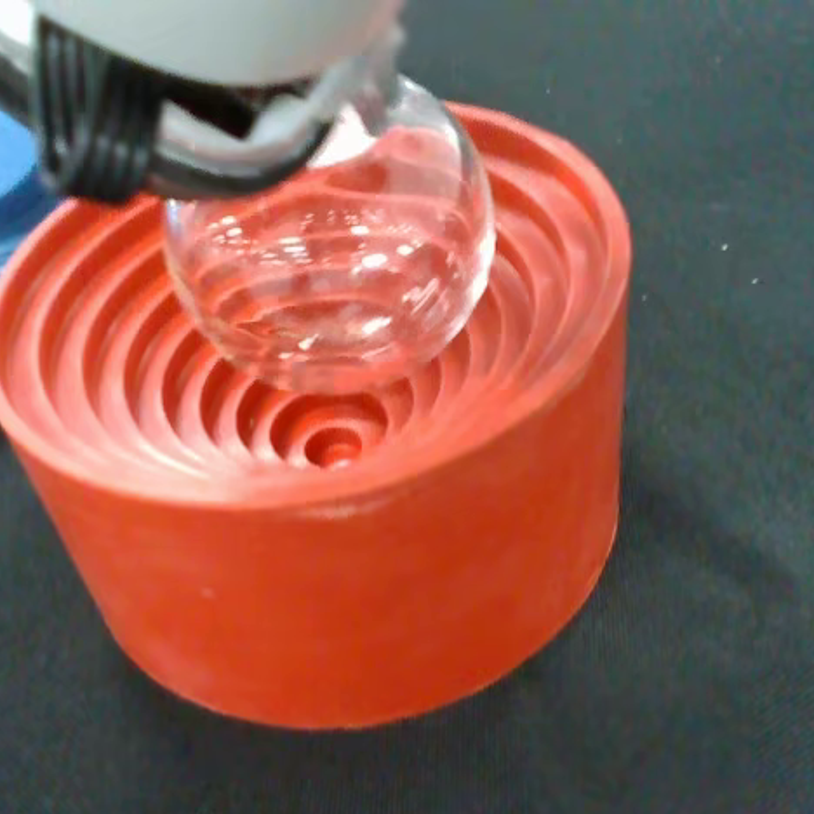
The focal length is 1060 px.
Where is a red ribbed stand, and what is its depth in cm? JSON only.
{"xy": [324, 522], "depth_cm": 12.4}
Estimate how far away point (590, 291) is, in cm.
14.4
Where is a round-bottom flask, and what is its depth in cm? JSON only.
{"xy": [331, 254], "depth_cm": 14.4}
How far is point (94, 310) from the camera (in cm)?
16.9
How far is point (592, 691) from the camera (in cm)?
15.4
